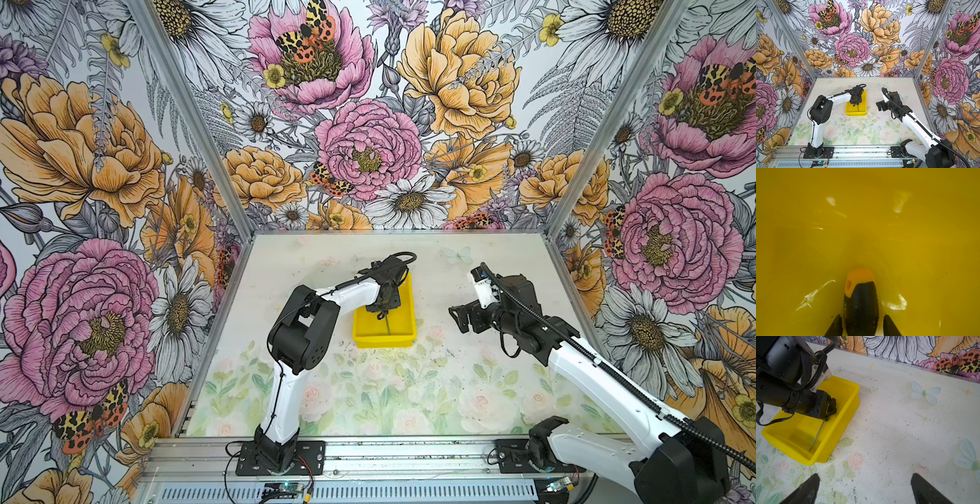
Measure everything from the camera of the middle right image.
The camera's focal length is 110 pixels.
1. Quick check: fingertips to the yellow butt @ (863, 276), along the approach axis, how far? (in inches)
0.2
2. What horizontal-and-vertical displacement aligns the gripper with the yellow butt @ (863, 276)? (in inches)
right by 0.0 / up by 1.7
